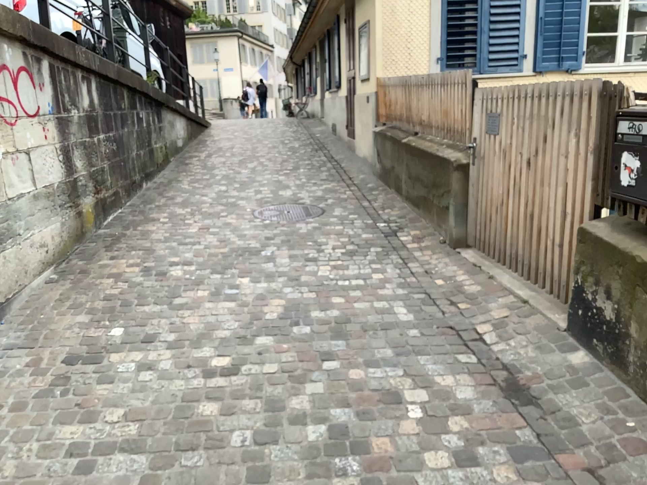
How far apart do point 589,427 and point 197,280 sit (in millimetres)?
2543

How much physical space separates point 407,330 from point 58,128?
9.96 feet

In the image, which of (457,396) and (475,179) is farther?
(475,179)

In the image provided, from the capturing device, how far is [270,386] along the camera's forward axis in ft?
8.16

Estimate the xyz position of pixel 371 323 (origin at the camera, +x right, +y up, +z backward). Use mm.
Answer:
(310, -467, -3141)

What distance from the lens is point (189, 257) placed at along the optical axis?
13.9 ft

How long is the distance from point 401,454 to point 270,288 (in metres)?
1.79

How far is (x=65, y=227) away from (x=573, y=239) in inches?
139

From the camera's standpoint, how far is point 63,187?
4.18 meters

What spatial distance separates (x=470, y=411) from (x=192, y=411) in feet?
3.87

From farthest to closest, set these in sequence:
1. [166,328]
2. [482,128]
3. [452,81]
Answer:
[452,81] → [482,128] → [166,328]

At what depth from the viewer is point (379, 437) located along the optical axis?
2148mm

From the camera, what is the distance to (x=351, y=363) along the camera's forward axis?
2689 millimetres

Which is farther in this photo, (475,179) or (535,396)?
(475,179)

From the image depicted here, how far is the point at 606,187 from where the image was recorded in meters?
2.50

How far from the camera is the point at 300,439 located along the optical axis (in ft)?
6.98

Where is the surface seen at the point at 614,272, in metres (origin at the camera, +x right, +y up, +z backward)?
(1.29, -0.13, -2.37)

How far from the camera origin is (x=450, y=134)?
452cm

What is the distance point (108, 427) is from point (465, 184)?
2979mm

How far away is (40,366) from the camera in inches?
104

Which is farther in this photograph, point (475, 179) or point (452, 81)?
point (452, 81)

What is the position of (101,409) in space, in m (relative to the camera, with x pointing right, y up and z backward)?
(-0.92, -0.71, -2.31)

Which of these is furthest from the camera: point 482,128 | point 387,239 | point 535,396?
point 387,239
